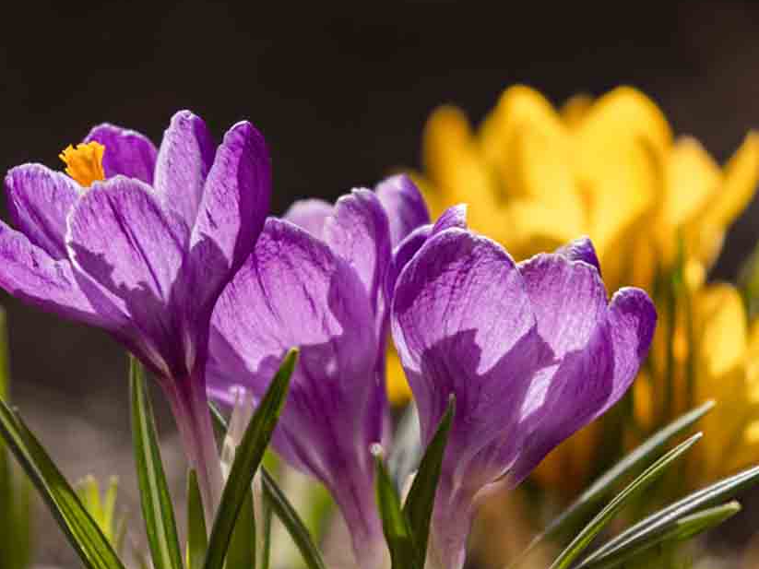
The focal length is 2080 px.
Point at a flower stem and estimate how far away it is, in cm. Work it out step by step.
Location: (197, 437)
Edge pixels: (183, 378), (210, 527)
Size in the image = √((210 − 183)² + (527 − 378)²) = 151 px
Physical size ≈ 3.2 cm
Depth = focal length × physical size ÷ size in the image = 2080 × 3.2 ÷ 151 = 44.1 cm
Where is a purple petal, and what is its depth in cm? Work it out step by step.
Location: (308, 324)
Edge pixels: (266, 224), (338, 481)
Size in the image = √((338 − 266)² + (481 − 224)²) = 267 px
Physical size ≈ 5.6 cm
Depth = focal length × physical size ÷ size in the image = 2080 × 5.6 ÷ 267 = 43.6 cm
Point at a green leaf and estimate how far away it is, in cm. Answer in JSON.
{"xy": [223, 540], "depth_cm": 41.5}
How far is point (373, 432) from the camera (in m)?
0.458
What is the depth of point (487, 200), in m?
0.609
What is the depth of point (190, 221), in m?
0.421
